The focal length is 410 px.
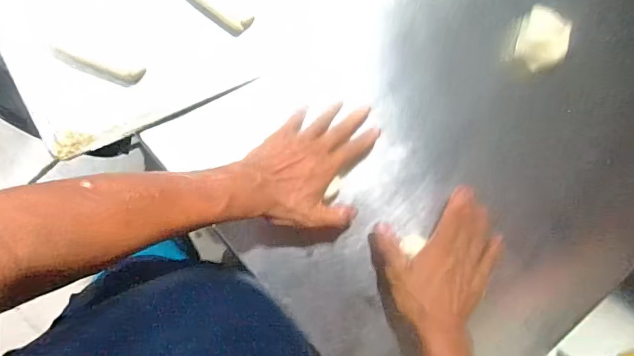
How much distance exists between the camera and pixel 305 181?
42.0 cm

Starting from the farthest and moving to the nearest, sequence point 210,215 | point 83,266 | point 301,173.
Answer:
point 301,173, point 210,215, point 83,266

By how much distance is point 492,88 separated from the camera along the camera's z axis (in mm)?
523

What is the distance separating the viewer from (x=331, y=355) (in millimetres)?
479

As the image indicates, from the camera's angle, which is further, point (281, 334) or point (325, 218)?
point (325, 218)

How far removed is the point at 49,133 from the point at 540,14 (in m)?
0.58

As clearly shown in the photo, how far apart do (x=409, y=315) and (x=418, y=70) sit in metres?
0.29

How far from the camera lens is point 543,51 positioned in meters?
0.51

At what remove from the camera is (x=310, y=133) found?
44.3 cm

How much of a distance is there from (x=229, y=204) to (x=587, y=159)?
570mm

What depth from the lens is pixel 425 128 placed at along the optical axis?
1.692 feet

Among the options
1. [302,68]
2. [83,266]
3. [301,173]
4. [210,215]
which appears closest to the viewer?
[83,266]

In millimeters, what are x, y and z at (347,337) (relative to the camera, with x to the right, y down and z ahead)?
(35, 187, 485)

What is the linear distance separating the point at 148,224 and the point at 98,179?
0.155ft

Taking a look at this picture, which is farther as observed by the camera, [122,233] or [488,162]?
[488,162]

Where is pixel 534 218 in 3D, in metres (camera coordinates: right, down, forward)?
(0.268, 0.050, 0.517)

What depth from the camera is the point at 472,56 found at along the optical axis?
52.3cm

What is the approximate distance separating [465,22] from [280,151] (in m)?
0.30

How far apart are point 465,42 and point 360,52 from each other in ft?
0.44

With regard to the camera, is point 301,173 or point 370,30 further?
point 370,30

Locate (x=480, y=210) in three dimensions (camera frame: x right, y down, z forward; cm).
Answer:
(19.1, 3.8, 48.7)

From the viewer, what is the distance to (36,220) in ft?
0.77

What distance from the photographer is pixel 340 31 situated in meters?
0.50
